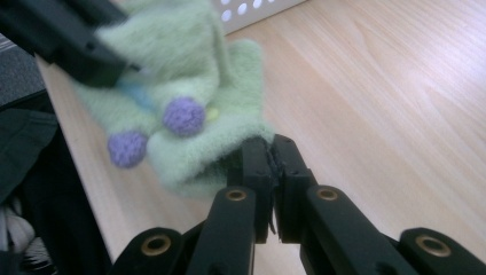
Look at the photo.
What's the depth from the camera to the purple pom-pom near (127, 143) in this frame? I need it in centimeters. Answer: 9.8
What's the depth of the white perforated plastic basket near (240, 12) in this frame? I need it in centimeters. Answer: 20.3
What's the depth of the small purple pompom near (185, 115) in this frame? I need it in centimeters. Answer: 9.5
